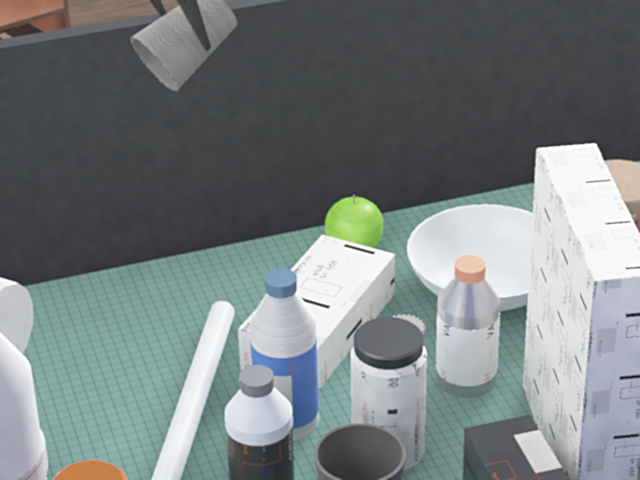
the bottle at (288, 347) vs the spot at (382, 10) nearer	the bottle at (288, 347)
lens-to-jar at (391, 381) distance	1.56 m
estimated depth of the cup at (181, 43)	1.75 m
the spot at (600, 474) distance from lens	1.53 m
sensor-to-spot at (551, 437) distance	1.62 m
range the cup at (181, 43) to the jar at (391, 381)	0.43 m
